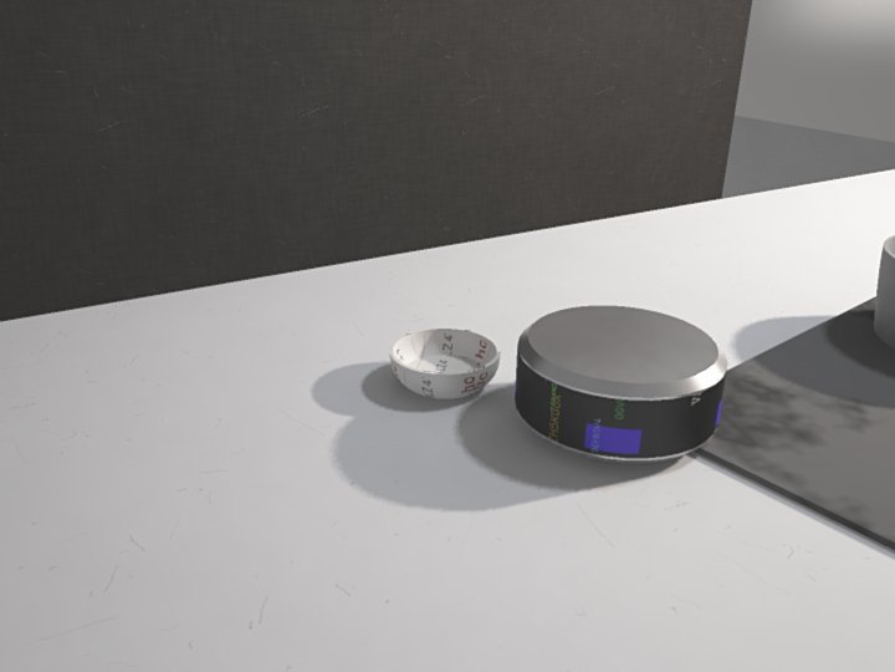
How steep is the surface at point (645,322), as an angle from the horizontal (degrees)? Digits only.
0

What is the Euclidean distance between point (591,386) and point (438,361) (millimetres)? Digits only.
106

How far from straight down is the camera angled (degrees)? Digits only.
66

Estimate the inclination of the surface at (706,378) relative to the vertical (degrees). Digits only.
45

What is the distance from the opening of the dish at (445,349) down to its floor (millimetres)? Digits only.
13

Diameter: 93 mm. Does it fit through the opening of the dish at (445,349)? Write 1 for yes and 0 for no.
0

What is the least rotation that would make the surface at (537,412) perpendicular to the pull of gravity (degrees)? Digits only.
90

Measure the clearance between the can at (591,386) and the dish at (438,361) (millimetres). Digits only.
12

